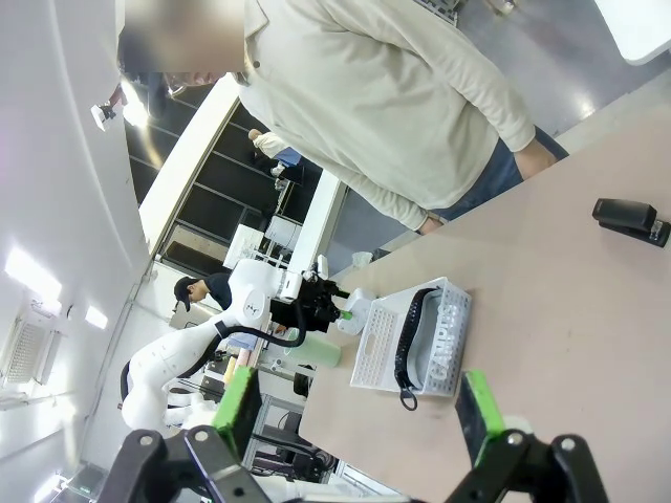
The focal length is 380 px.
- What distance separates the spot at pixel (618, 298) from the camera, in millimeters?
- About 394 mm.
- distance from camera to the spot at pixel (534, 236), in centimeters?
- About 61.5 cm.
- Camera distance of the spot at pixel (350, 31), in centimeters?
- About 59.1 cm.
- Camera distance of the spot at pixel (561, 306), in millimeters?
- About 499 mm.
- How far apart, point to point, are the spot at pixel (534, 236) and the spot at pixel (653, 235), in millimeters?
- About 298 mm.
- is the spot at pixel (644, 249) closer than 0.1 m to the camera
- No.
